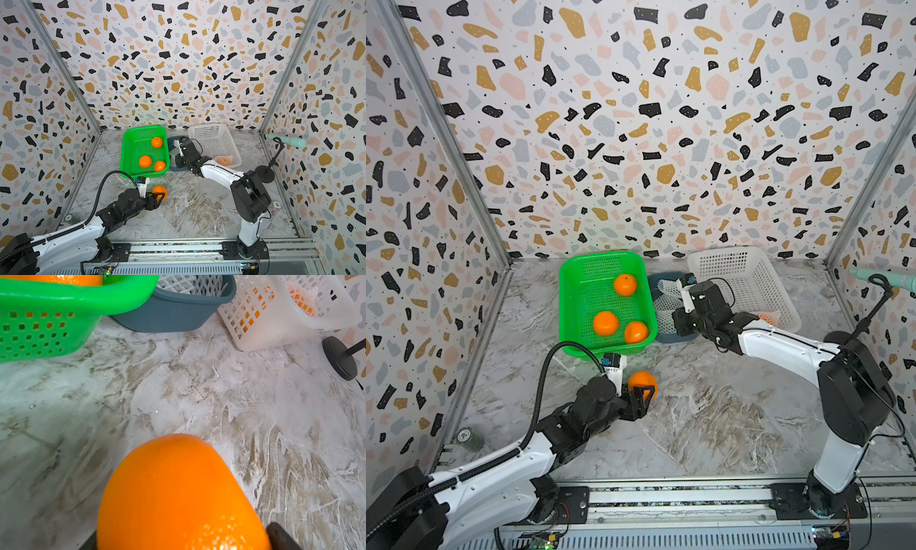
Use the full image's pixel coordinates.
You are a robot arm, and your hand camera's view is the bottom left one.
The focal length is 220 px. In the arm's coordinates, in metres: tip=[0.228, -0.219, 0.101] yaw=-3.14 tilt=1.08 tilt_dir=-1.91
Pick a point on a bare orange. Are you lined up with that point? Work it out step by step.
Bare orange: at (183, 505)
Spot straight below the gripper: (187, 535)
Error right in the picture ≈ -0.018 m
Error up in the picture ≈ 0.007 m
Picture right, in the arm's axes = (cos(yaw), sin(yaw)) = (cos(-3.14), sin(-3.14)) = (-1.000, -0.002)
Picture up, in the arm's axes = (-sin(yaw), cos(yaw)) = (0.002, -1.000)
Move = error right × picture right + error up × picture up = -0.018 × (-1.000, -0.002) + 0.007 × (0.002, -1.000) = (0.018, -0.007) m
Target = tip + move = (0.228, -0.219) + (0.018, -0.007) = (0.246, -0.226) m
Length of the move = √(0.018² + (-0.007)²) = 0.019 m
Lined up (within 0.02 m)? 0.019 < 0.02, so yes
